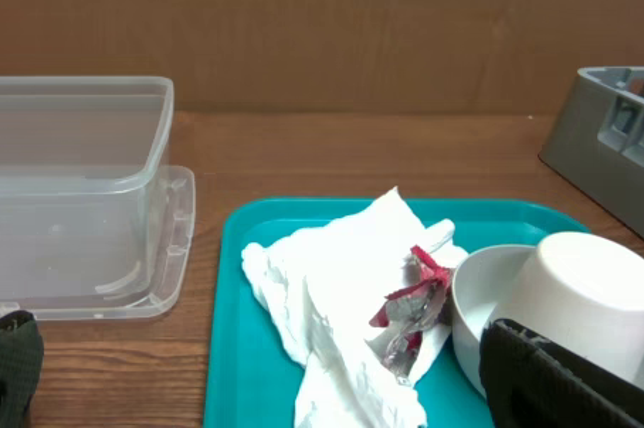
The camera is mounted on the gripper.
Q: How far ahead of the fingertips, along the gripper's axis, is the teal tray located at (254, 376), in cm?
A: 11.8 centimeters ahead.
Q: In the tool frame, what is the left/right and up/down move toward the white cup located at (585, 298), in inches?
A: It's 6.0 inches to the right and 2.9 inches down.
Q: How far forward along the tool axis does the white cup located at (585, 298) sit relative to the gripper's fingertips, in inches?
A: 3.8 inches along the approach axis.
